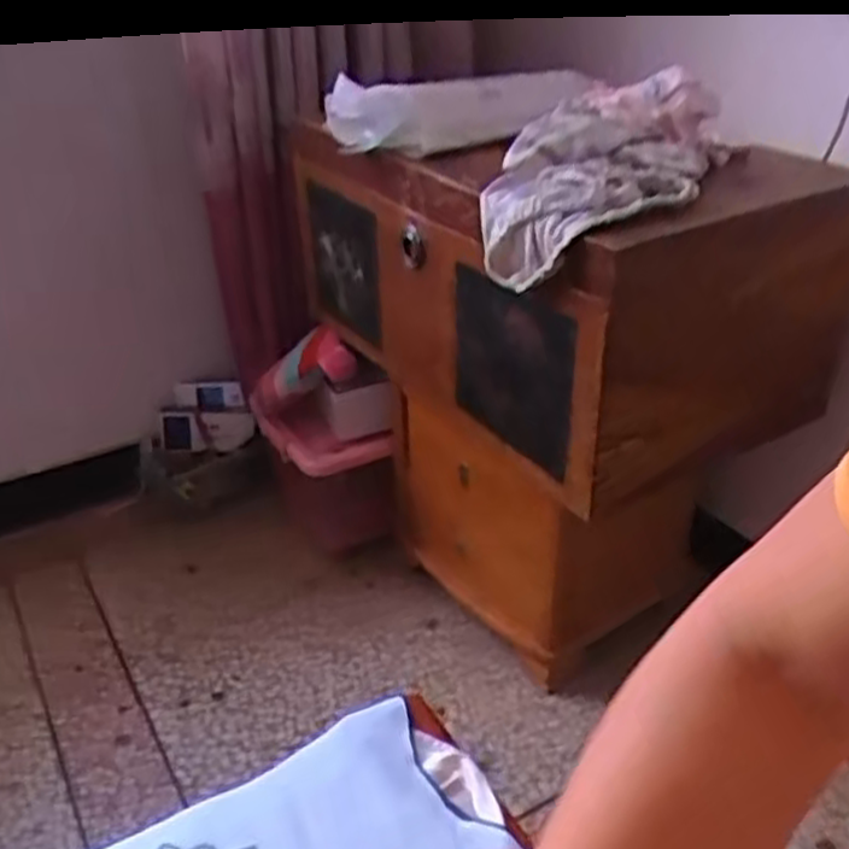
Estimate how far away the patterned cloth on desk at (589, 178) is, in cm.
110.6
